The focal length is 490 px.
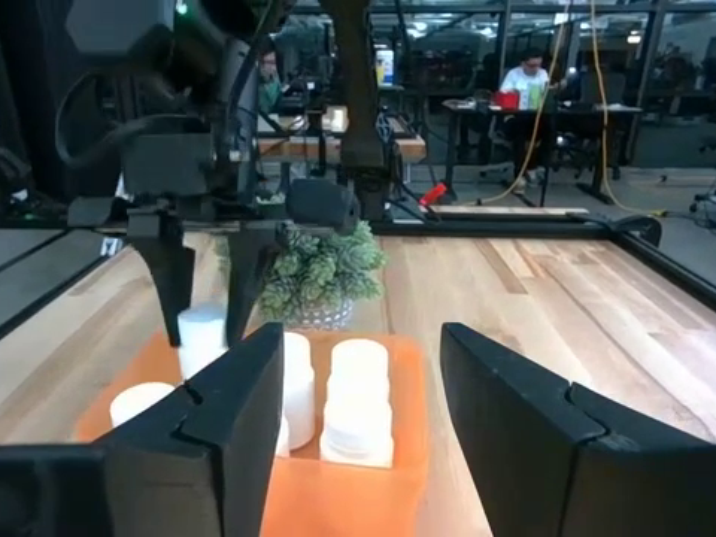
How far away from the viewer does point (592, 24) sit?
3.591 meters

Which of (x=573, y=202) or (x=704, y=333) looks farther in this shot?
(x=573, y=202)

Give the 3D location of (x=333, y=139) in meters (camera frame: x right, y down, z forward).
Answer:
(-0.089, -0.455, 1.712)

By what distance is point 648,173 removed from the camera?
4466mm

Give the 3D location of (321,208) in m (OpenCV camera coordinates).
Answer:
(-0.022, -0.035, 0.285)

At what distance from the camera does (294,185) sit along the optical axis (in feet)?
0.945

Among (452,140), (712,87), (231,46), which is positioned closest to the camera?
(231,46)

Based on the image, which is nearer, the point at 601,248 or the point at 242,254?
the point at 242,254

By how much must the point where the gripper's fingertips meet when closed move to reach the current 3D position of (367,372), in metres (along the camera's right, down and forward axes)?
(0.002, 0.040, 0.166)

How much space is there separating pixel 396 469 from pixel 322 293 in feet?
0.605

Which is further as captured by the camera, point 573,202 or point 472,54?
point 472,54

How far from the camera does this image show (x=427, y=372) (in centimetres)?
42.2

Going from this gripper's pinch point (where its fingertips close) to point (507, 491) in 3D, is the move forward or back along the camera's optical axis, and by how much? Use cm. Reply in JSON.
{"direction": "back", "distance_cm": 3.0}

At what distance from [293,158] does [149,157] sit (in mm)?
1497

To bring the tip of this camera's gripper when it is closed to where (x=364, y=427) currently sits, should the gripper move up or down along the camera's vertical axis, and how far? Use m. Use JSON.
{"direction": "down", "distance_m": 0.060}

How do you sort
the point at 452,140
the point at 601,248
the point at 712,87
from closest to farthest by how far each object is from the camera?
the point at 601,248
the point at 452,140
the point at 712,87

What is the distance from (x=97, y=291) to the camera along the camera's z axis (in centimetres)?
54.8

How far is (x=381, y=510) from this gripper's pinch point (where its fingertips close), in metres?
0.158

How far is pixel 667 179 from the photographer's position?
446.5cm

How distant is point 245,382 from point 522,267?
0.621 meters

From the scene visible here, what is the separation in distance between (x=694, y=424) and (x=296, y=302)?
0.308 meters

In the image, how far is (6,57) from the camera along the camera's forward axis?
293.8 centimetres

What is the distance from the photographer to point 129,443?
56mm

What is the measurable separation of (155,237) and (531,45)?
13.629ft

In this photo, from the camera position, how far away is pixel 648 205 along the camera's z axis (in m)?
3.801

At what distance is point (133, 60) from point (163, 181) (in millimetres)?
67

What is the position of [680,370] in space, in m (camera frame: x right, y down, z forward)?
(0.278, 0.088, 0.435)
